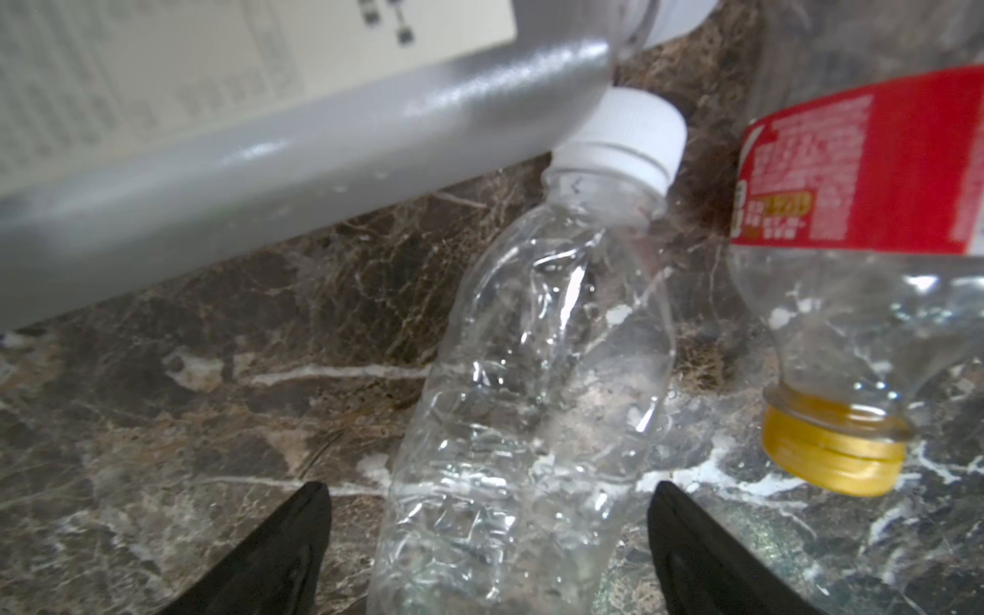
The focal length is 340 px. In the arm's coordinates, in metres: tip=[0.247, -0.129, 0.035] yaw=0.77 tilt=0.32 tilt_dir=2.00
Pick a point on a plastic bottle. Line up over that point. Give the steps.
Plastic bottle: pixel (856, 261)
Spot straight below the gripper: (475, 445)
Offset right in the picture ≈ 0.083 m
Offset up in the picture ≈ 0.063 m
Picture right, in the arm's axes = (cos(yaw), sin(yaw)) = (cos(0.77), sin(0.77)) = (0.718, 0.696)
Picture up, in the arm's axes = (-sin(yaw), cos(yaw)) = (-0.696, 0.718)
Move = offset right × picture right + offset up × picture up = 0.083 × (0.718, 0.696) + 0.063 × (-0.696, 0.718) = (0.016, 0.103) m
Target = tip + move = (0.247, -0.129) + (0.016, 0.103) = (0.263, -0.026) m
Distance to move = √(0.016² + 0.103²) = 0.104 m
Lined up before moving (within 0.02 m)? 0.104 ≥ 0.02, so no
